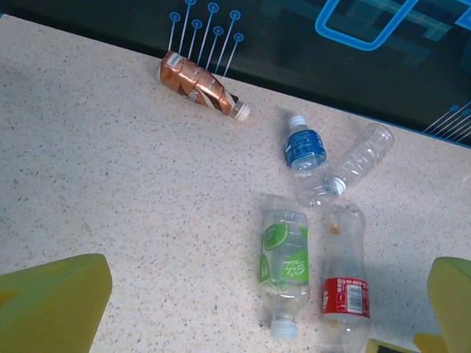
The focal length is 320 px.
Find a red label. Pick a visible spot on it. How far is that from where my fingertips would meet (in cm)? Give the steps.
Where the fingertips would meet: at (268, 272), depth ≈ 9.3 cm
Red label: at (345, 294), depth ≈ 41.5 cm
Ahead = object depth − fingertip depth = 41.5 − 9.3 = 32.2 cm
Right of the fingertips ≈ 10.4 cm
Down from the fingertips ≈ 14.8 cm
Distance = √(ahead² + right² + down²) = √(32.2² + 10.4² + 14.8²) = 36.9 cm
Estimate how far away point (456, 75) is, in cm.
63.1
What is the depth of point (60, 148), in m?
0.44
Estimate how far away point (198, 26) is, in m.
0.54
